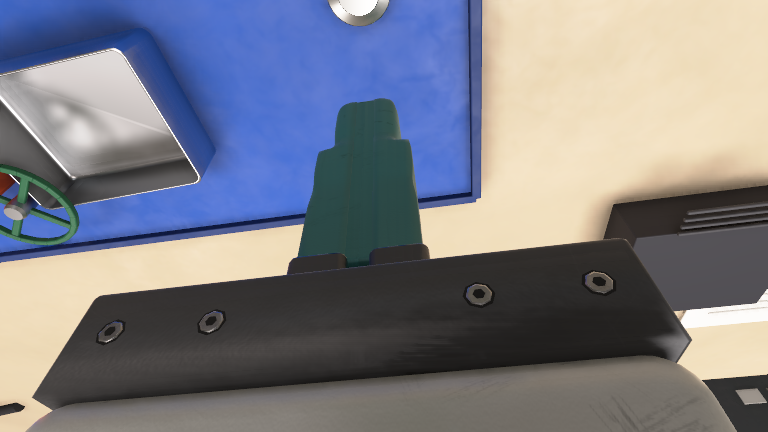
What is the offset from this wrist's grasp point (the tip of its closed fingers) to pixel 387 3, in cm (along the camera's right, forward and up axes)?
(0.8, 22.2, 16.6)

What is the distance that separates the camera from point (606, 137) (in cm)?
50.1

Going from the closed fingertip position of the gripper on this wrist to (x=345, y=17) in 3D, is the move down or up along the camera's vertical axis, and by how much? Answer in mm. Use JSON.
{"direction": "up", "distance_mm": 156}

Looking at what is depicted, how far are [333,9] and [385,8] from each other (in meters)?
0.048

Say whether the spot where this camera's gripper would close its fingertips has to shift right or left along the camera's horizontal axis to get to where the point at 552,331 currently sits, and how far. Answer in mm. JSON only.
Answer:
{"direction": "right", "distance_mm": 28}

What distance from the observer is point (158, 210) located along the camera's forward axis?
21.57 inches

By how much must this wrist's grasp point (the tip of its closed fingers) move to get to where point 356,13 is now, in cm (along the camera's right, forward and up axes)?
(-2.1, 22.1, 15.6)

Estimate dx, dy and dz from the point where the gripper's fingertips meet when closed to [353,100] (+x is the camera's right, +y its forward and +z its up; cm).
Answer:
(-2.9, 29.6, 9.8)

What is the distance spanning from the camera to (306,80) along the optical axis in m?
0.431

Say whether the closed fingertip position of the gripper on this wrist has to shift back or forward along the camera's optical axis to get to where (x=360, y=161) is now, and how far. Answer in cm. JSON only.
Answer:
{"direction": "back", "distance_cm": 3.8}

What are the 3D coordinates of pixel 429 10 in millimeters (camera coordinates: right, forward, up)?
(44, 387, 197)

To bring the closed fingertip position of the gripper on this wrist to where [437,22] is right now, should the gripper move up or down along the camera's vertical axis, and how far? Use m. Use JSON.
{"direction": "up", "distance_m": 0.159}

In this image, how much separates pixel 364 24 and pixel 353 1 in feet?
0.081

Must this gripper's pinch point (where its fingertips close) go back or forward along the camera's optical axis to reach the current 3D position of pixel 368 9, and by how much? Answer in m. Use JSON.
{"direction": "forward", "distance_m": 0.219}

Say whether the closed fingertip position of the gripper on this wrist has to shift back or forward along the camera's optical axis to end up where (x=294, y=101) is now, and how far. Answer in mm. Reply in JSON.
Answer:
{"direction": "forward", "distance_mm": 296}

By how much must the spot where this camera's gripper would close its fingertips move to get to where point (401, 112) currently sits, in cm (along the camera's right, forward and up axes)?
(2.4, 30.7, 8.7)

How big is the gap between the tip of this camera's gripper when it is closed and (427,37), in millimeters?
297

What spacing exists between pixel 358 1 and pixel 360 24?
2.3 centimetres

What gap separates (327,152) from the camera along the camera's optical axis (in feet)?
0.387

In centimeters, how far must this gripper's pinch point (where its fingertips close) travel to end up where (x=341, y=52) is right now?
29.8
